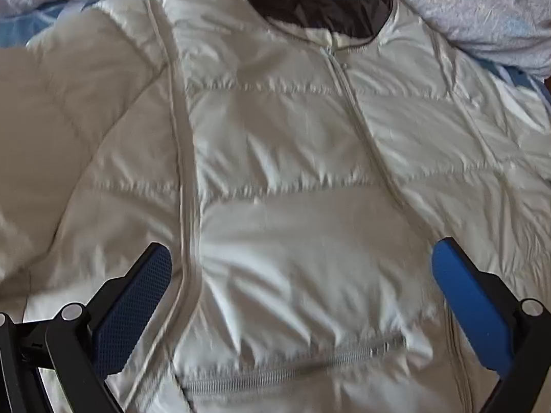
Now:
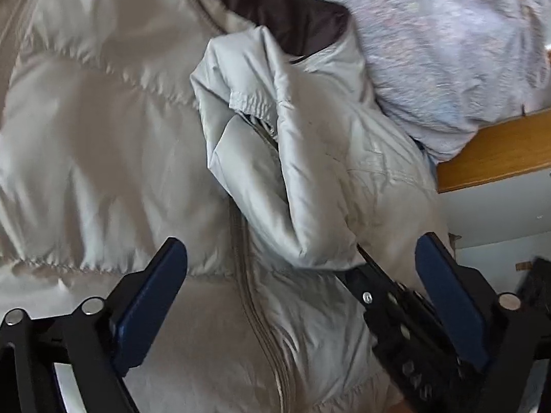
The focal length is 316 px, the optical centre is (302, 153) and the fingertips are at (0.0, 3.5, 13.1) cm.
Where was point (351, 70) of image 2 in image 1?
[414, 29]
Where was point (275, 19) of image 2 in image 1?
[338, 20]
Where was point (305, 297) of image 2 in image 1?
[439, 189]
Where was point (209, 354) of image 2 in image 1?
[367, 225]
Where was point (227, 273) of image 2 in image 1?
[372, 181]
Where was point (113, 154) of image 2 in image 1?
[269, 125]
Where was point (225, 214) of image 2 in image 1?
[358, 144]
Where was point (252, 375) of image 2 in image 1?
[405, 239]
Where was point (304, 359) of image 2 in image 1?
[452, 234]
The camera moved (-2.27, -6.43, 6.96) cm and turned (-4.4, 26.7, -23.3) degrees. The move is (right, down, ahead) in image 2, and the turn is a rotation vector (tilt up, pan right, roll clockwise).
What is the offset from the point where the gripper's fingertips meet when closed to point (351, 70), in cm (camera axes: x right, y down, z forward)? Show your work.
In image 1: (414, 29)
Lens distortion: too large to triangulate
Depth ≈ 30.2 cm
Right of the camera ≈ 4.8 cm
Down from the camera ≈ -8.2 cm
Offset = (right, down, depth) − fingertips = (4.8, -8.2, 30.2) − (0.0, 3.5, 13.1) = (4.8, -11.7, 17.1) cm
Between the fingers? no
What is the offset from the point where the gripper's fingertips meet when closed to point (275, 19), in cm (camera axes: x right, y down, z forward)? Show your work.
In image 1: (338, 20)
Lens distortion: small
Without the rotation = (338, 20) rotated by (4.4, -26.7, 23.3) degrees = (249, -16)
Parallax in y = -16 − 19 = -35 px
Pixels from centre = -16 − 153 = -169 px
Depth = (focal length × move down − pixels from centre × move ahead) ÷ parallax = (316 × (-6.43) − (-169) × 6.96) ÷ (-35) = (-2031.88 − (-1176.24)) ÷ (-35) = -855.64 ÷ (-35) = 24.4 cm
Right of the camera ≈ -2.2 cm
Down from the camera ≈ -11.0 cm
Offset = (right, down, depth) − fingertips = (-2.2, -11.0, 24.4) − (0.0, 3.5, 13.1) = (-2.2, -14.5, 11.3) cm
Between the fingers? no
